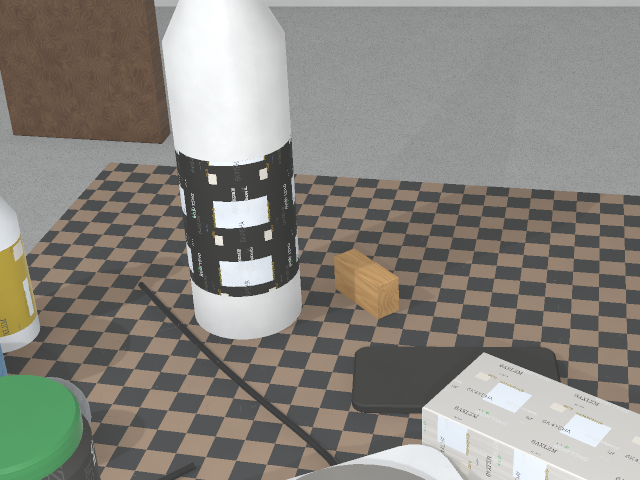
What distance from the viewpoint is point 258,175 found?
2.575ft

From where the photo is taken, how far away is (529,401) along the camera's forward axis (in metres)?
0.645

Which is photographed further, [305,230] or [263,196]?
[305,230]

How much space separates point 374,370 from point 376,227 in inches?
9.04

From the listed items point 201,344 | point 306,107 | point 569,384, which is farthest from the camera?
point 306,107

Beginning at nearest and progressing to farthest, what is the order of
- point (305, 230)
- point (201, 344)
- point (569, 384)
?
point (569, 384)
point (201, 344)
point (305, 230)

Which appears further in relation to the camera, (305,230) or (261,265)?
(305,230)

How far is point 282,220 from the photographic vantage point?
0.817 m

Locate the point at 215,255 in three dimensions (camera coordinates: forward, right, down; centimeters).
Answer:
(81.7, -7.9, 1.2)

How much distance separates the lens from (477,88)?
335.9cm

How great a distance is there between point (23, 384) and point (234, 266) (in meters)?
0.254

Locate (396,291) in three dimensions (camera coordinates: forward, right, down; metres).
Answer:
(0.866, 0.061, 0.041)

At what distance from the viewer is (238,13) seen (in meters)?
0.737

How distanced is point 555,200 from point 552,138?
80.75 inches

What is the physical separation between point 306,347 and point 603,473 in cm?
30.2

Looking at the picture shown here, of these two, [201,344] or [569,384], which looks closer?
[569,384]

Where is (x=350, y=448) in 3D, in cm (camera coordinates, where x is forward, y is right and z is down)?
(73.4, 2.1, 14.2)

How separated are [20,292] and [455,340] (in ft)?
1.114

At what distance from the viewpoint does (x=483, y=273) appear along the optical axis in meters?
0.920

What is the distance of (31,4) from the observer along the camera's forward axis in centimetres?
297.0

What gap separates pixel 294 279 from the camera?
2.804 feet

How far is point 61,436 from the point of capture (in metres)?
0.551

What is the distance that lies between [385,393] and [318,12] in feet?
11.303
